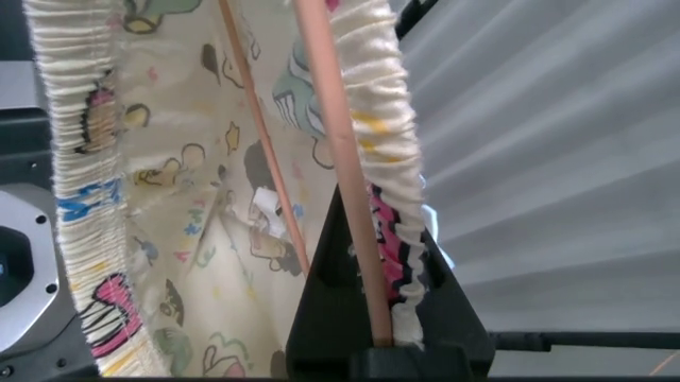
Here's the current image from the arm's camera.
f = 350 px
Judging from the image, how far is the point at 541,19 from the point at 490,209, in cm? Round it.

67 cm

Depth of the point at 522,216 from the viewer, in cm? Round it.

120 cm

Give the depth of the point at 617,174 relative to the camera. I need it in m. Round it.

0.96 m

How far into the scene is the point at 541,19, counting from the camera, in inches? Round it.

44 in

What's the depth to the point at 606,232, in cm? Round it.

99 cm

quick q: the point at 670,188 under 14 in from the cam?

No

